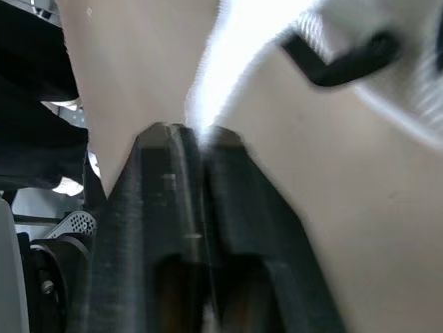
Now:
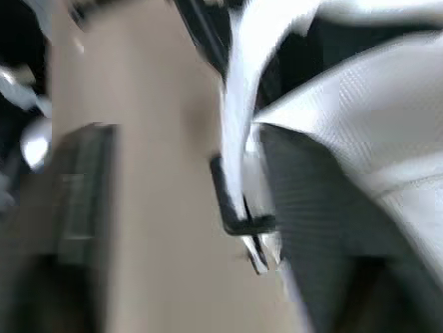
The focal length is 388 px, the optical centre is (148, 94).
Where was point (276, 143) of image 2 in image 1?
on the gripper
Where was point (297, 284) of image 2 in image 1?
on the gripper
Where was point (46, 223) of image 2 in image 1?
on the gripper
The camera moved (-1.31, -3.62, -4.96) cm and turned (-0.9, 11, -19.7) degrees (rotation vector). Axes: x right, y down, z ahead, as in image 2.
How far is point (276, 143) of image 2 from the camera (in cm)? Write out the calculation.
Match in image 1: it moves with the camera, so can't triangulate
Estimated depth ≈ 8.7 cm
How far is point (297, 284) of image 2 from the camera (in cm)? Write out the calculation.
Match in image 1: it moves with the camera, so can't triangulate
Estimated depth ≈ 6.9 cm
